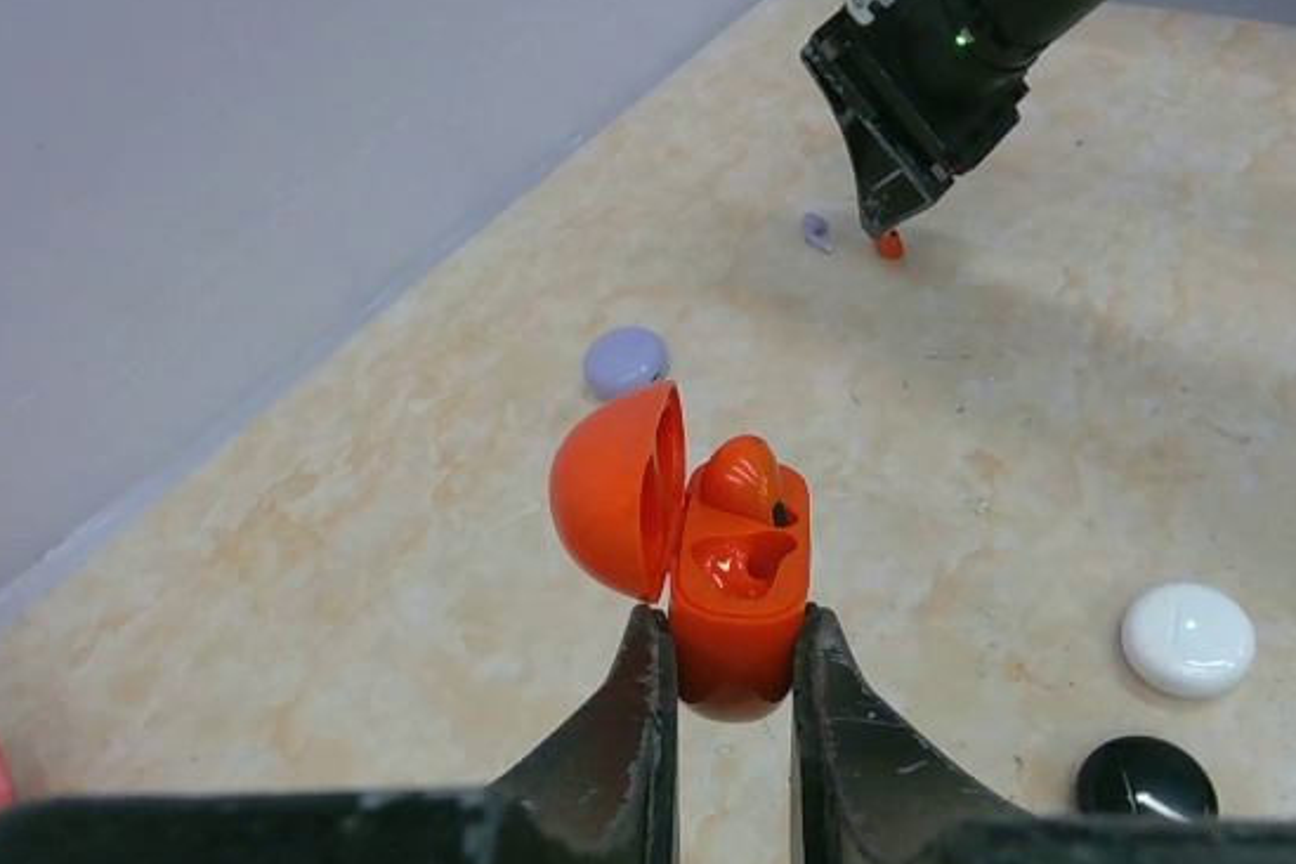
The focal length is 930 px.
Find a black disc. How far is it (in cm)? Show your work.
Pixel: (1136, 773)
Edges: (1080, 772), (1209, 782)
Apparent span = √((1209 - 1080)² + (782 - 772)²) = 129 px
True span ≈ 4.4 cm
Distance from the camera = focal length × true span / apparent span = 930 × 4.4 / 129 = 31.7 cm
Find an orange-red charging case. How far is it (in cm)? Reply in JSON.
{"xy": [638, 525], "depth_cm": 12.3}
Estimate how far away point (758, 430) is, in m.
0.501
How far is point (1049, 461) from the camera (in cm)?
44.9
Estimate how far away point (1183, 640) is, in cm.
36.1
